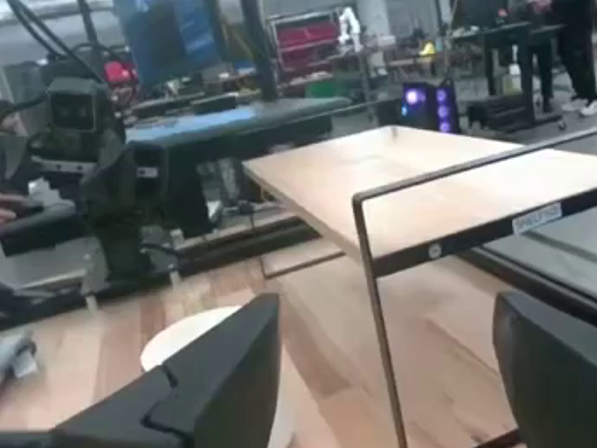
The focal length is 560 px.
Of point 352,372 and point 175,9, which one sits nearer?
point 352,372

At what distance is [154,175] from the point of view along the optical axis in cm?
60.6

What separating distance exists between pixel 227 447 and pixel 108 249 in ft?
2.370

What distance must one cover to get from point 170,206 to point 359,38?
12.871ft

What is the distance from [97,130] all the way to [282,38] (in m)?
4.209

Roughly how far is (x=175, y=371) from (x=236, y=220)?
0.876m

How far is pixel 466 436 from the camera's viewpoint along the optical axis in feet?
1.198

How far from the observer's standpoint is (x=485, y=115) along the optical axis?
428.4 cm

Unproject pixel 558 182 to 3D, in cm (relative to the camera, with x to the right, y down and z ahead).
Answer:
(16.6, -2.7, 34.8)

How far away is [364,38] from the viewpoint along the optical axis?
4555mm

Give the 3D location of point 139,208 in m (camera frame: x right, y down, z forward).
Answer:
(-0.203, -0.020, 0.735)

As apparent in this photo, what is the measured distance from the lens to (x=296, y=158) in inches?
24.17

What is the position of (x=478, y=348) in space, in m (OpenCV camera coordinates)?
(0.150, 0.103, 0.459)

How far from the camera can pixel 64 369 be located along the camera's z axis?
23.27 inches

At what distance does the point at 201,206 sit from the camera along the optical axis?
3.485 feet

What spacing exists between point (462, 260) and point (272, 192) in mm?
254

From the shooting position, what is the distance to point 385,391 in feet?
1.413

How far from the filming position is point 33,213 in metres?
1.060

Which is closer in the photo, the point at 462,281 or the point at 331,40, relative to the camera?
the point at 462,281

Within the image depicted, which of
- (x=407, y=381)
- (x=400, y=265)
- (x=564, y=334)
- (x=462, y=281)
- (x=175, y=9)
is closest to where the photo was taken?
(x=564, y=334)

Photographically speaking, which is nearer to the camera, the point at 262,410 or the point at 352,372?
the point at 262,410

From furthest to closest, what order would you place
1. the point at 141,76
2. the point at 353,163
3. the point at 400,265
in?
1. the point at 141,76
2. the point at 353,163
3. the point at 400,265

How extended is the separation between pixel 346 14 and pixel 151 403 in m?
4.821
